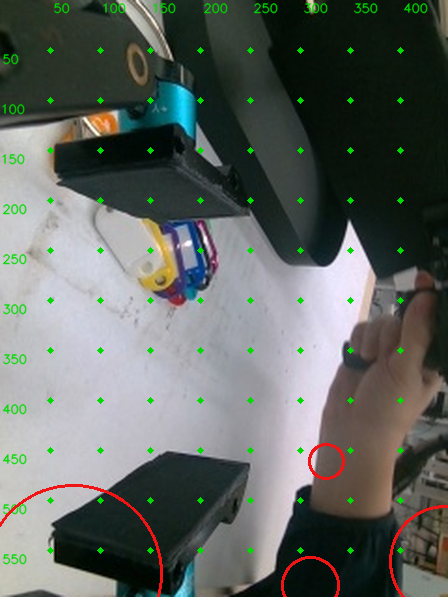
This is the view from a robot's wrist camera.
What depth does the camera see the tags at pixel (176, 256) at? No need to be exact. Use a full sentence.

The distance between the lens and the tags at pixel (176, 256) is 9 inches.

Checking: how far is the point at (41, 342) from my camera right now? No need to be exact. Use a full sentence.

From the lens, the point at (41, 342) is about 7 inches away.

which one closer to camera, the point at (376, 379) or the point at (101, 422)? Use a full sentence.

Weighing the point at (376, 379) against the point at (101, 422) for camera distance, the nearer is the point at (101, 422).

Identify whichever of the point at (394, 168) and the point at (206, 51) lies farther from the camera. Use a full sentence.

Depth comparison of the point at (394, 168) and the point at (206, 51): the farther is the point at (394, 168).

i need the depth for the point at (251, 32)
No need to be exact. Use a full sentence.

The point at (251, 32) is at a depth of 13 inches.

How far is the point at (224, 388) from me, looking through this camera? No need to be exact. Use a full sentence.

The distance between the lens and the point at (224, 388) is 13 inches.

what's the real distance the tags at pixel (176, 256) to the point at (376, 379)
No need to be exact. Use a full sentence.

Taking depth into account, the tags at pixel (176, 256) and the point at (376, 379) are 7 inches apart.

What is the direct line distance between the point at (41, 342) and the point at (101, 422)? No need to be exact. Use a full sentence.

The point at (41, 342) and the point at (101, 422) are 2 inches apart.

